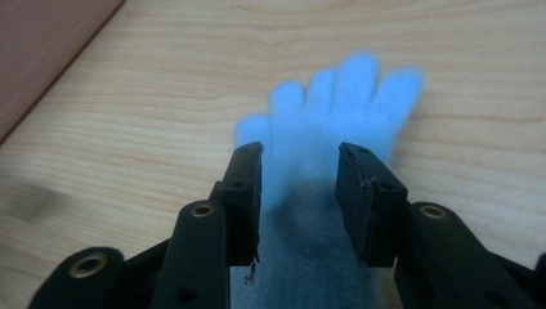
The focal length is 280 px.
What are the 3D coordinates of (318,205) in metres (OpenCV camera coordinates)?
(0.016, 0.018, 0.099)

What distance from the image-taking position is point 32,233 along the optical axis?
0.155m

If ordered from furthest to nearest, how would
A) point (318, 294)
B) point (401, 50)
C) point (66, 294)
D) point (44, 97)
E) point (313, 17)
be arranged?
1. point (44, 97)
2. point (313, 17)
3. point (401, 50)
4. point (318, 294)
5. point (66, 294)

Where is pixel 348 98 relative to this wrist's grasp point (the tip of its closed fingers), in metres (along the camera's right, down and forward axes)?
(0.024, -0.030, 0.007)

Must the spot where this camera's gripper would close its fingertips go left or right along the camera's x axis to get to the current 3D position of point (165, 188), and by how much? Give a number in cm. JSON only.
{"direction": "left", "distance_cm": 6.6}

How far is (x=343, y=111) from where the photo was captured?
0.388 ft

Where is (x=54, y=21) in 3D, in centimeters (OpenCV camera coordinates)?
(-17.7, -10.8, 22.6)

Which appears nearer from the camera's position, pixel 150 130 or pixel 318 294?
pixel 318 294

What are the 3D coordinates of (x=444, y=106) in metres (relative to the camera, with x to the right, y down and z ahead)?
(0.082, -0.023, 0.133)

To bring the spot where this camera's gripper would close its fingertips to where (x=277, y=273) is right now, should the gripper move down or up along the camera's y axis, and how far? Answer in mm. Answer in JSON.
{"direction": "down", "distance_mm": 31}

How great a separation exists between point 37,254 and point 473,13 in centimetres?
27.3

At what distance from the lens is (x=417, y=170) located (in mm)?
120

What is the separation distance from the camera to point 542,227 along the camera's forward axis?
9.9 centimetres

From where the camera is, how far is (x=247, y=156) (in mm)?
90

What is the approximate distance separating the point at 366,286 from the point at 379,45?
136 millimetres

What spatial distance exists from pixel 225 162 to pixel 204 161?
0.014m

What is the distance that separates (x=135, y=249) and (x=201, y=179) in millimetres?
45

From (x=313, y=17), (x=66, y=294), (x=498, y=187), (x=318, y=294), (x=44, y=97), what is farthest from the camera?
(x=44, y=97)

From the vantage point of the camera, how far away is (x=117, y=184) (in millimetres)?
158

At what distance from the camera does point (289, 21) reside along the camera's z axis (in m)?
0.199

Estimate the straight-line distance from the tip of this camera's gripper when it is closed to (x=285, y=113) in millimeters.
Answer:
34

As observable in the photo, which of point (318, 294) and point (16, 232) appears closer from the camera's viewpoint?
point (318, 294)

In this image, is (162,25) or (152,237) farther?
(162,25)

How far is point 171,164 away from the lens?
0.156 meters

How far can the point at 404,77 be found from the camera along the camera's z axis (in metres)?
0.112

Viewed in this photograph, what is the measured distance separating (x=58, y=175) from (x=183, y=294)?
174mm

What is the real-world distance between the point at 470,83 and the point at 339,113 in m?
0.073
